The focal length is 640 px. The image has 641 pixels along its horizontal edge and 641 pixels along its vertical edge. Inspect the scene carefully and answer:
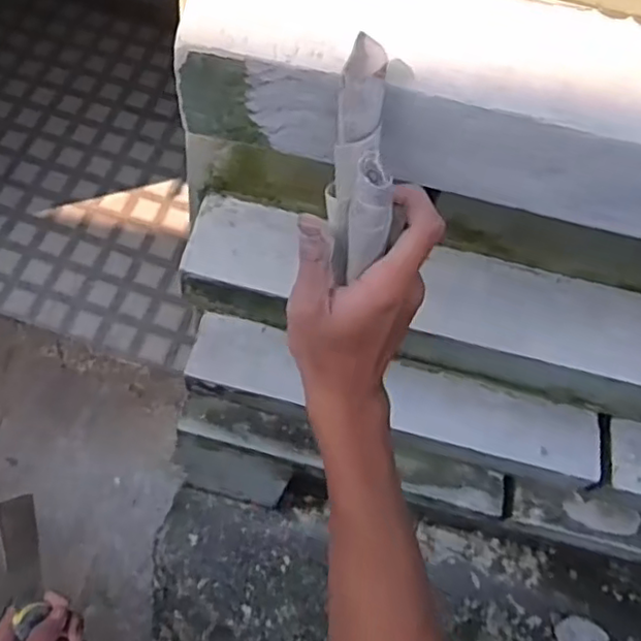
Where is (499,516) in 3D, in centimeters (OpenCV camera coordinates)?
(27.5, 30.1, 110.9)

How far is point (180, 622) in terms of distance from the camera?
1.42 m

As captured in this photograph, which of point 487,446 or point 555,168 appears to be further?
point 487,446

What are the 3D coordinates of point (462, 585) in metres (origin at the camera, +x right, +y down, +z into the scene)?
(0.294, 0.557, 1.515)

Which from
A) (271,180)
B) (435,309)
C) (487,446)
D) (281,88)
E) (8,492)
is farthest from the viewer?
(8,492)

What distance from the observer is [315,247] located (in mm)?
365

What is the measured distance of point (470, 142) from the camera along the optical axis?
0.35 m

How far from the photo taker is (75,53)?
7.123 feet

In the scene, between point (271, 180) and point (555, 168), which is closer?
point (555, 168)

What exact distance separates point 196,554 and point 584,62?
4.442ft

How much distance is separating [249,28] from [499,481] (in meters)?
0.94

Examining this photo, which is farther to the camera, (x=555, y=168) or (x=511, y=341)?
(x=511, y=341)

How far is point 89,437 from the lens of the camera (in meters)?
1.57

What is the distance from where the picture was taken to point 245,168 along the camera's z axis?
552 millimetres

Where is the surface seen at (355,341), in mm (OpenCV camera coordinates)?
(19, 10, 388)

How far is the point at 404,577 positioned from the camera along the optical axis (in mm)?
429

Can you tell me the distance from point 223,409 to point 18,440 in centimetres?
74.9

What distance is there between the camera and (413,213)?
360mm

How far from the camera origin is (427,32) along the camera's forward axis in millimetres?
348

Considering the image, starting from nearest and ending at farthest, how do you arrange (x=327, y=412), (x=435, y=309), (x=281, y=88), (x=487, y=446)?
(x=281, y=88)
(x=327, y=412)
(x=435, y=309)
(x=487, y=446)

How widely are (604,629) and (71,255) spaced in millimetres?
1549

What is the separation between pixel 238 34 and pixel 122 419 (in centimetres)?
140.7

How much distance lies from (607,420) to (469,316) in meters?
0.34
